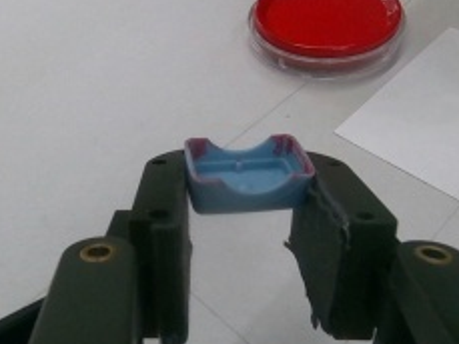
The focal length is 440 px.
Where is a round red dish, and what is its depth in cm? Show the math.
Position in the image: (319, 25)
Opposite edges: (253, 24), (399, 24)
Span in pixels = 399 − 253 = 146 px
Real span ≈ 7.3 cm
Depth = focal length × real span ÷ span in pixels = 440 × 7.3 ÷ 146 = 22.0 cm
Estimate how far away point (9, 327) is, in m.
0.07
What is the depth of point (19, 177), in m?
0.20
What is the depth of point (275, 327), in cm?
14.7
